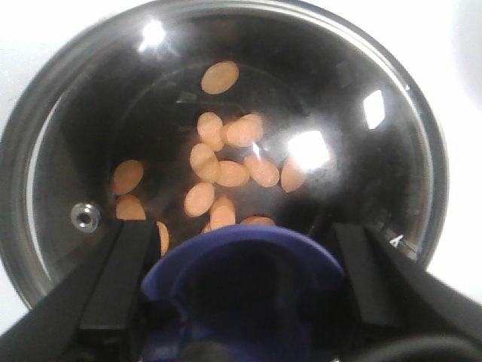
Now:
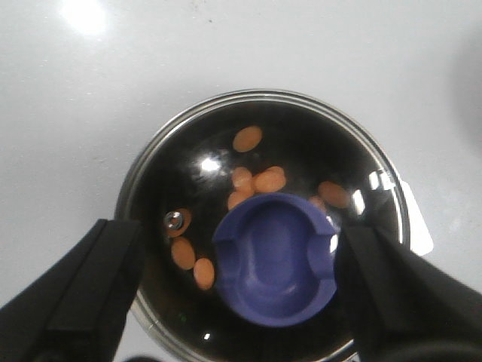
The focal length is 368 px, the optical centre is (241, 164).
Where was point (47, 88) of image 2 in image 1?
out of view
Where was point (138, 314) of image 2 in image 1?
hidden
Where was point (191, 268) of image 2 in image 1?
hidden
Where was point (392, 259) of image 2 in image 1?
on the gripper
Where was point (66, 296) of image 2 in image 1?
on the gripper
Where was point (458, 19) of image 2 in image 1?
out of view
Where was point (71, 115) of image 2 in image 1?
out of view
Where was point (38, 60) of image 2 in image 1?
out of view
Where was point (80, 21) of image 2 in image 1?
out of view
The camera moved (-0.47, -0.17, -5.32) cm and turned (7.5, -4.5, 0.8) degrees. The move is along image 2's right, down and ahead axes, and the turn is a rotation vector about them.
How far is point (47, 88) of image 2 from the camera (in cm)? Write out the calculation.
Match in image 1: out of view, so can't triangulate
Estimated depth ≈ 29.1 cm
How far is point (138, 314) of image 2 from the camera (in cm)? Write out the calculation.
Match in image 1: hidden, so can't triangulate
Estimated depth ≈ 20.5 cm
